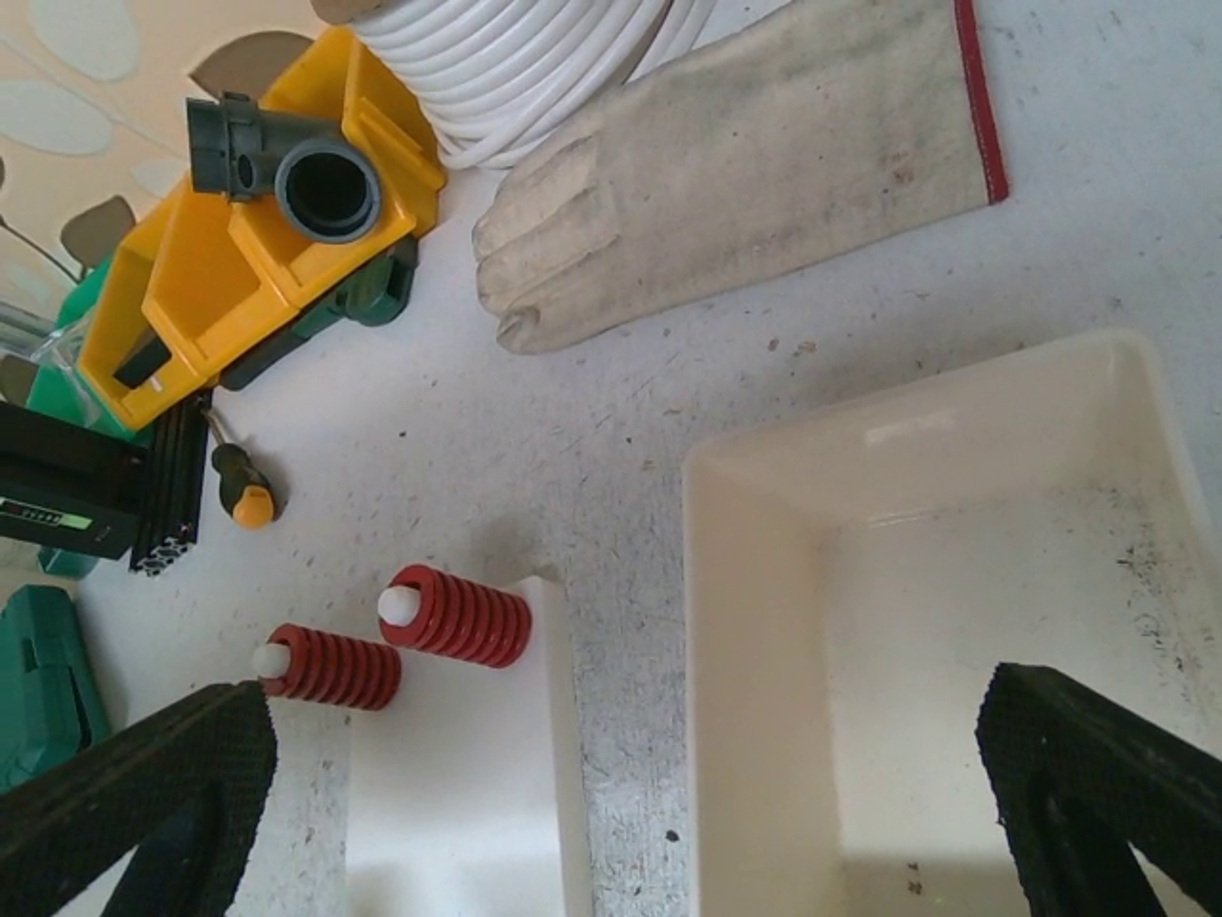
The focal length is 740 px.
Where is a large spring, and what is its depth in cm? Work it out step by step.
Position in the image: (434, 612)
Opposite edges: (445, 656), (463, 578)
Size in pixels = √((463 - 445)² + (656 - 578)²) = 80 px
Physical size ≈ 2.9 cm
Distance from the camera = focal length · physical size / size in pixels = 740 · 2.9 / 80 = 26.8 cm
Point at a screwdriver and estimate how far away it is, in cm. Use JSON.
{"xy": [249, 497], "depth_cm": 45.8}
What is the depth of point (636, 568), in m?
0.29
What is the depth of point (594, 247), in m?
0.34
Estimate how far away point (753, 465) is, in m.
0.21
